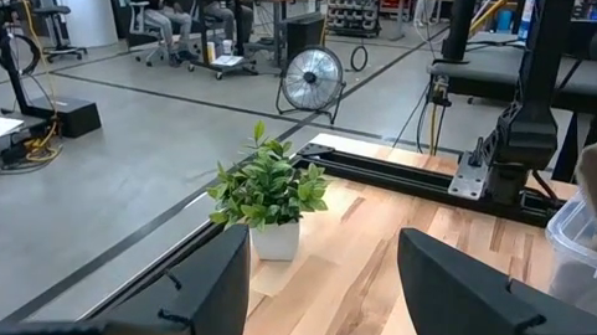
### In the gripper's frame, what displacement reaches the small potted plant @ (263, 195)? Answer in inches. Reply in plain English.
Go 1.9 inches to the left, 5.5 inches down and 14.2 inches forward.

